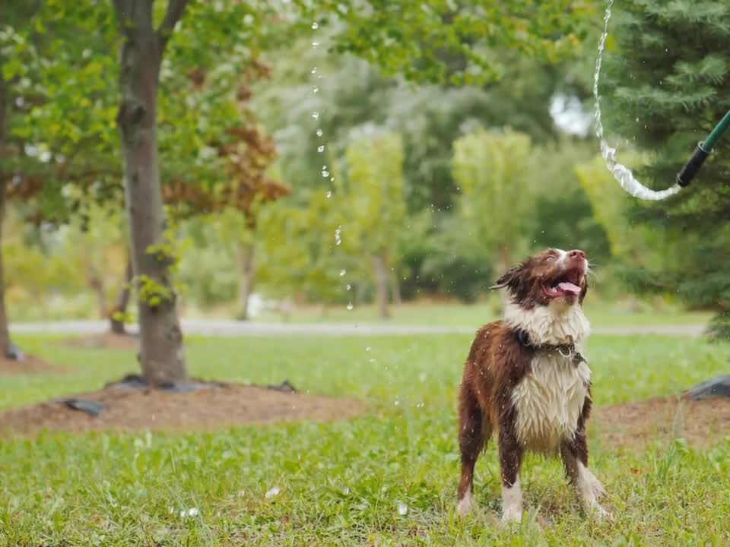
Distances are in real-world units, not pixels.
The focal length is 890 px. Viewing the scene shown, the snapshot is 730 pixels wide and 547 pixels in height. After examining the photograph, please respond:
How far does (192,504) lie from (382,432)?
2.19 meters

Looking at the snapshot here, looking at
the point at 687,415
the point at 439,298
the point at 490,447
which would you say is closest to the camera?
the point at 490,447

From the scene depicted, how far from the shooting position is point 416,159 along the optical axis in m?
32.4

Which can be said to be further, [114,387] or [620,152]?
[620,152]

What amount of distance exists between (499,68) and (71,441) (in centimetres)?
608

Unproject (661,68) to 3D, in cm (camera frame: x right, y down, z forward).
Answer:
(243, -168, 723)

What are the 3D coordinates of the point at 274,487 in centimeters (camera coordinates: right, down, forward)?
(-50, 117, 487)

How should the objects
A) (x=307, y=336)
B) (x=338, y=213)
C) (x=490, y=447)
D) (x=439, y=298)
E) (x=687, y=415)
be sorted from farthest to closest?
(x=439, y=298) → (x=338, y=213) → (x=307, y=336) → (x=687, y=415) → (x=490, y=447)

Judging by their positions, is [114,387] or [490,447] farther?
[114,387]

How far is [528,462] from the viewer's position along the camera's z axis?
190 inches

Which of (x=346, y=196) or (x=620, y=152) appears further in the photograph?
(x=346, y=196)

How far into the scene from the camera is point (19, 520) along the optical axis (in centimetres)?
450

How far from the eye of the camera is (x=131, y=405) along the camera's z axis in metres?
8.52

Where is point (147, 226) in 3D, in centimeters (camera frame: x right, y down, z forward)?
(-215, -47, 884)

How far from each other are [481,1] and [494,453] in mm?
5395

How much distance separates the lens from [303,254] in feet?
111

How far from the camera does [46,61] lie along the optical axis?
1465 centimetres

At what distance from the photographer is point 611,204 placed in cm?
2401

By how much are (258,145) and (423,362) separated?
20.7 feet

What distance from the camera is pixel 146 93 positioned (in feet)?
29.1

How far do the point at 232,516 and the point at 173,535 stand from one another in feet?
1.09

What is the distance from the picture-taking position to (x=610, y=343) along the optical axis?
15.7 meters

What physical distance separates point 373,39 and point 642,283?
14.2 feet
